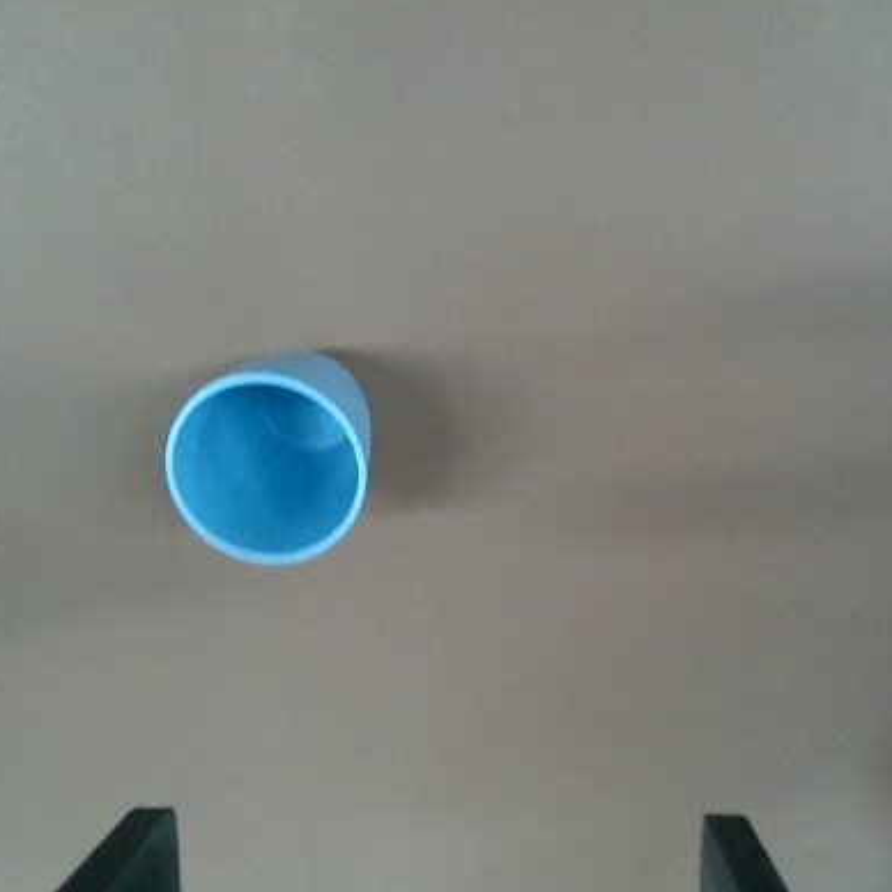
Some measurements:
1. Looking down the gripper's axis, how far ahead of the tips is the light-blue cup?
Roughly 29.5 cm
2. Given the wrist camera frame, should the end effector be moved up or down to point directly at the light-blue cup?
Up
3. Give the lateral move that would center the gripper on the light-blue cup.
10.7 cm to the left
